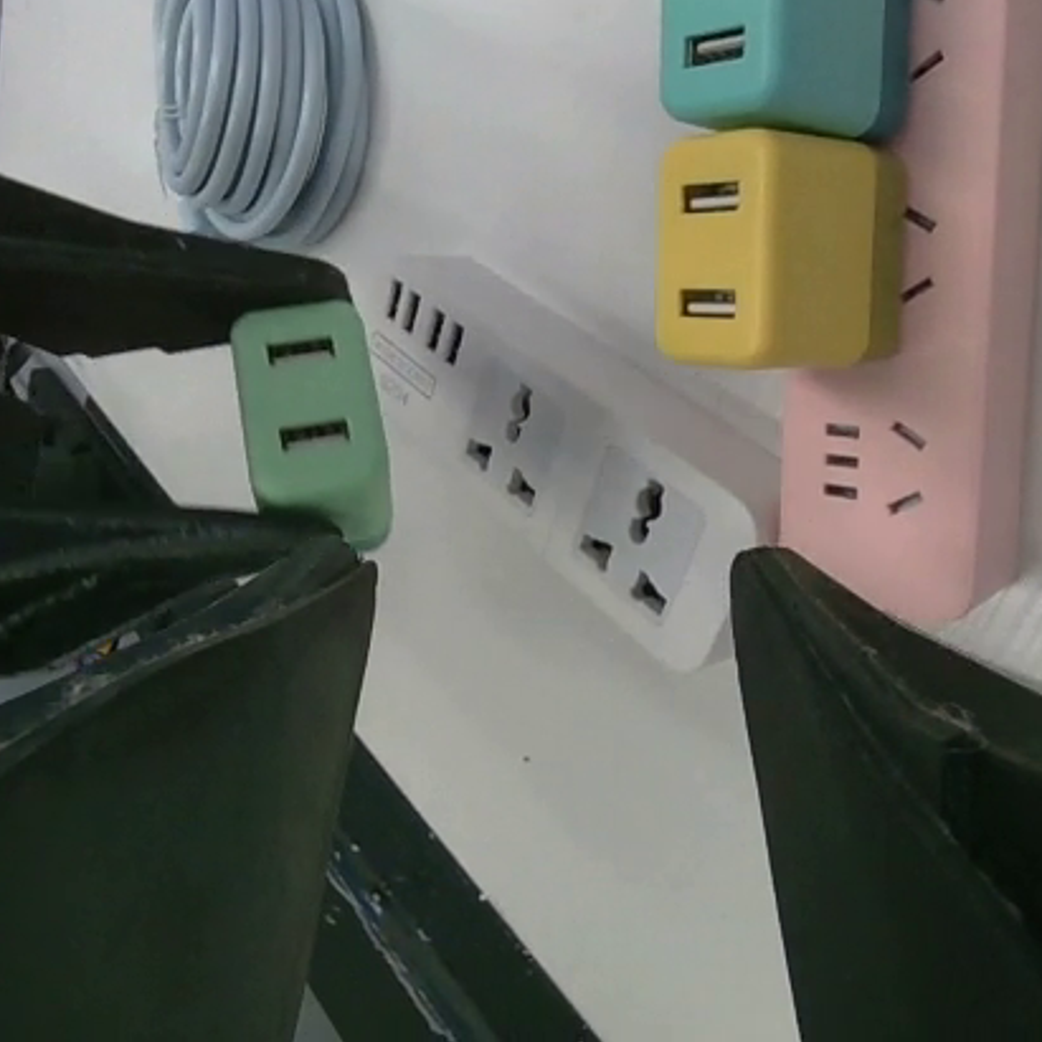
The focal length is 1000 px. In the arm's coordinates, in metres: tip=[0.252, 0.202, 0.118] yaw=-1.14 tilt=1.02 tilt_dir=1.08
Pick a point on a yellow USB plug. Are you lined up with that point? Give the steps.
Yellow USB plug: at (779, 221)
Where the gripper would land if it went straight down: (830, 485)
Offset right in the picture ≈ 0.012 m (measured in the arm's xy plane; from this camera angle, the point appears left of the landing spot)
Offset up in the picture ≈ 0.051 m
Picture right, in the arm's axes = (cos(yaw), sin(yaw)) = (cos(-1.14), sin(-1.14)) = (0.418, -0.909)
Picture up, in the arm's axes = (-sin(yaw), cos(yaw)) = (0.909, 0.418)
Move = offset right * picture right + offset up * picture up = 0.012 * (0.418, -0.909) + 0.051 * (0.909, 0.418) = (0.051, 0.010) m
Target = tip + move = (0.252, 0.202) + (0.051, 0.010) = (0.303, 0.212) m
Length of the move = sqrt(0.051^2 + 0.010^2) = 0.052 m
Lined up (within 0.02 m)? 0.052 >= 0.02, so no
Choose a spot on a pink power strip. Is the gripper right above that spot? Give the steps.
Pink power strip: at (903, 450)
Where the gripper would land if it went straight down: (830, 485)
Offset right in the picture ≈ 0.015 m
Offset up in the picture ≈ 0.009 m
Picture right, in the arm's axes = (cos(yaw), sin(yaw)) = (cos(-1.14), sin(-1.14)) = (0.418, -0.909)
Picture up, in the arm's axes = (-sin(yaw), cos(yaw)) = (0.909, 0.418)
Move = offset right * picture right + offset up * picture up = 0.015 * (0.418, -0.909) + 0.009 * (0.909, 0.418) = (0.014, -0.010) m
Target = tip + move = (0.252, 0.202) + (0.014, -0.010) = (0.266, 0.192) m
Length of the move = sqrt(0.014^2 + (-0.010)^2) = 0.017 m
Lined up (within 0.02 m)? 0.017 < 0.02, so yes
